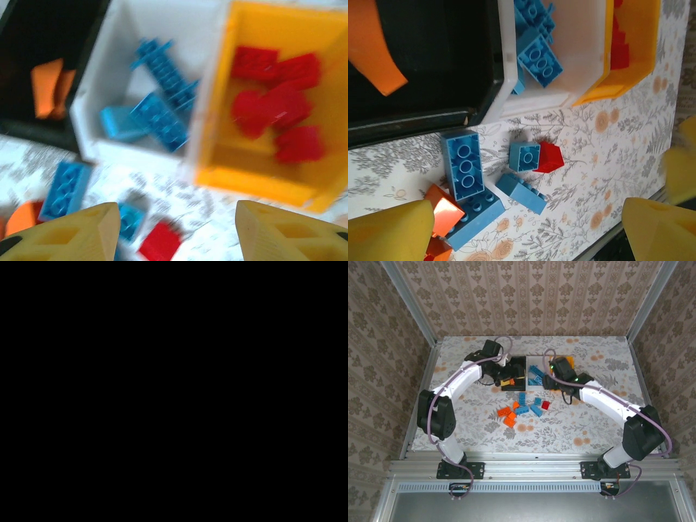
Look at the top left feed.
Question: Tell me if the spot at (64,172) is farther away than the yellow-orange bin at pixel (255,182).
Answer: Yes.

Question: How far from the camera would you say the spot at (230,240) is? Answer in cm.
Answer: 22.0

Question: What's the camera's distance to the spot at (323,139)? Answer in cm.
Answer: 19.4

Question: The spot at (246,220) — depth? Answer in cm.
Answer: 8.2

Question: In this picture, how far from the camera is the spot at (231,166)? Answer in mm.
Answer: 236

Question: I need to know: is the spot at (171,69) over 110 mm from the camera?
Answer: Yes.

